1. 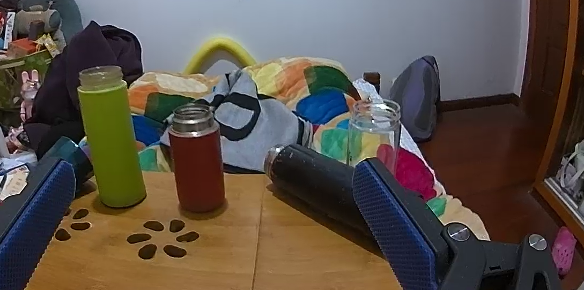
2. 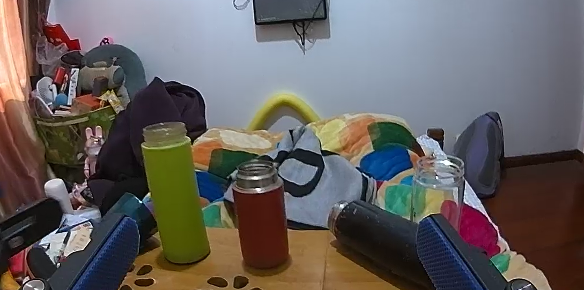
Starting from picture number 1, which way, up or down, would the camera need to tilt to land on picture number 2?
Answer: up
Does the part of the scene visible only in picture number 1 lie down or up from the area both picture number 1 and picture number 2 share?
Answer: down
